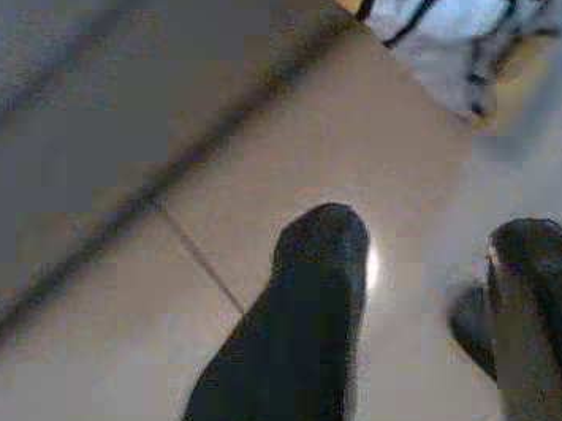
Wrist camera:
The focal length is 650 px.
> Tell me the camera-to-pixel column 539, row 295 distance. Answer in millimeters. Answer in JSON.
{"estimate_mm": 72}
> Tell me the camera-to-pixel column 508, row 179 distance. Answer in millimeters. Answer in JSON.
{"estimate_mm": 595}
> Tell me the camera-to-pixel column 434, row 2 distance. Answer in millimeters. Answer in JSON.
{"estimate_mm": 289}
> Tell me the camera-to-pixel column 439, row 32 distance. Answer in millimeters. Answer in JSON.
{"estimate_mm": 302}
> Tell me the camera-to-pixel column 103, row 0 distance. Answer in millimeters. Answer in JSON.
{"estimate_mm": 374}
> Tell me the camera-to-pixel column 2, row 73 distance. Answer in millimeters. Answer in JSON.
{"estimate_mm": 370}
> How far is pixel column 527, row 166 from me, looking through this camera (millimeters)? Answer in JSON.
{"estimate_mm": 592}
